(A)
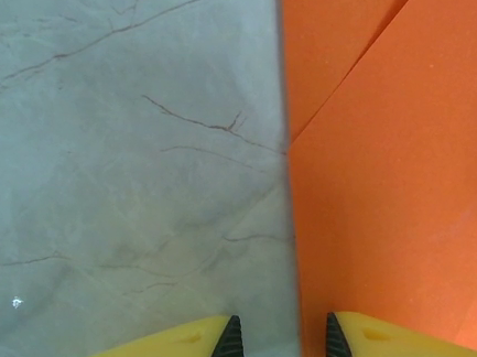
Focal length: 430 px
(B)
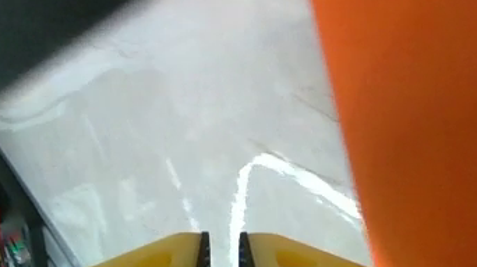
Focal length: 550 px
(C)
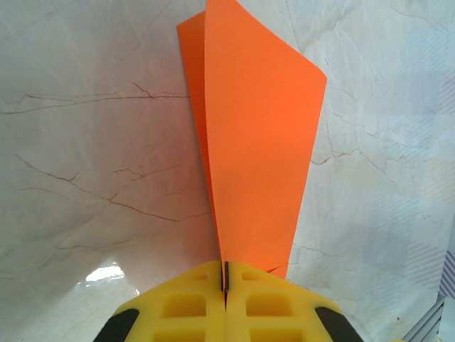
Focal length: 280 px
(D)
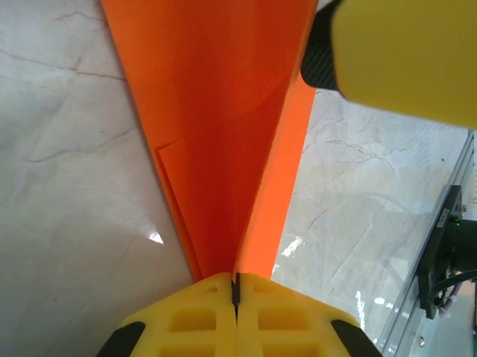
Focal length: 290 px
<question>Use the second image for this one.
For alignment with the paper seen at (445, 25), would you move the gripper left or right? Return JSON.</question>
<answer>{"value": "right"}</answer>
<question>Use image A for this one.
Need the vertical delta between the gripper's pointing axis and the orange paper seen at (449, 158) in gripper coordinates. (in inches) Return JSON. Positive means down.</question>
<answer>{"down_in": -1.3}</answer>
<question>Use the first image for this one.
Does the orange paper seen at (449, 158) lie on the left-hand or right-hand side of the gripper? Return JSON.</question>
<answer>{"value": "right"}</answer>
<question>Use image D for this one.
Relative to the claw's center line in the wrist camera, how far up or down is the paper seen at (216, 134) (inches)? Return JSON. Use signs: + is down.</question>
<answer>{"down_in": -1.9}</answer>
